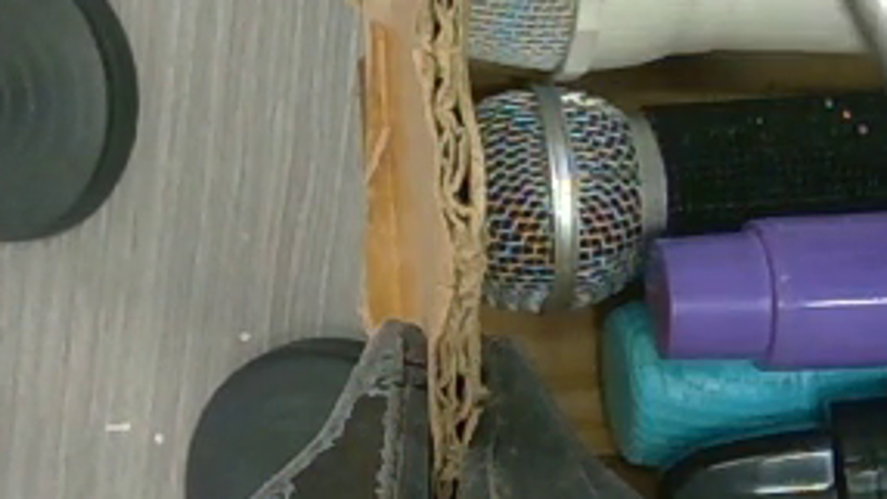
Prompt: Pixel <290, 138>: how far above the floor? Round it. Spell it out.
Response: zero inches

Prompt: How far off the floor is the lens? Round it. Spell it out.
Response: sixteen inches

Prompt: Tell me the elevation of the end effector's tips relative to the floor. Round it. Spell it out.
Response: eleven inches

